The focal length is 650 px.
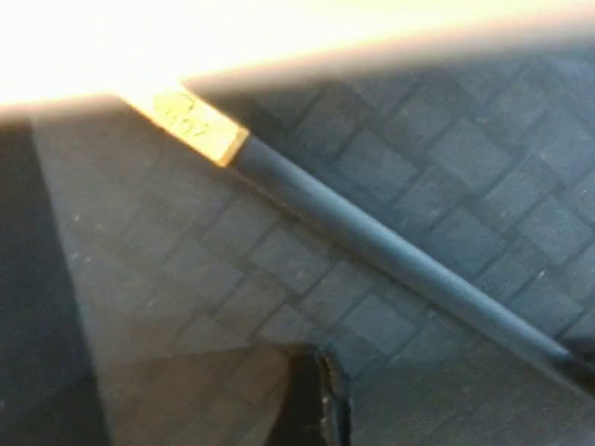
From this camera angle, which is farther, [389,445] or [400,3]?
[389,445]

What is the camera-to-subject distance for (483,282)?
0.389ft

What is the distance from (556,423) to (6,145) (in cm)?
11.5

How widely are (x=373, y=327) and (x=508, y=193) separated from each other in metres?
0.03

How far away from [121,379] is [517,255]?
7.4 cm

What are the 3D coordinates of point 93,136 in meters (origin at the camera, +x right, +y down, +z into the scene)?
(-0.031, -0.013, 0.100)

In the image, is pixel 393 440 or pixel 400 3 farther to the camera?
pixel 393 440

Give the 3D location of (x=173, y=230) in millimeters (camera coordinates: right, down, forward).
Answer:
(-21, 1, 107)

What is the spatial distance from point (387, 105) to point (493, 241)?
0.103ft

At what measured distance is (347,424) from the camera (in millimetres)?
126

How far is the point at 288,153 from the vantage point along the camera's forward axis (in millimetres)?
105

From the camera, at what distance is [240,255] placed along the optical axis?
11.1 cm

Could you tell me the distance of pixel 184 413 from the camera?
0.12 metres

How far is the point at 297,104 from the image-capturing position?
0.334 feet

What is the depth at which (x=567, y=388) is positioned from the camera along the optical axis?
0.13 m

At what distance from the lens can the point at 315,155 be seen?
0.10 meters

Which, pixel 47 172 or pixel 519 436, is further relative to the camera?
pixel 519 436

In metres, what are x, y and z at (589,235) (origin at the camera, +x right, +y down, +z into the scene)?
(0.050, 0.002, 0.117)

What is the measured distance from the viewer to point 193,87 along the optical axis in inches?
3.90

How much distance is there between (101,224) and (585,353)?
0.09 m

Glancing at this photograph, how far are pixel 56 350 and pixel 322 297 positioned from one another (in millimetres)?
48
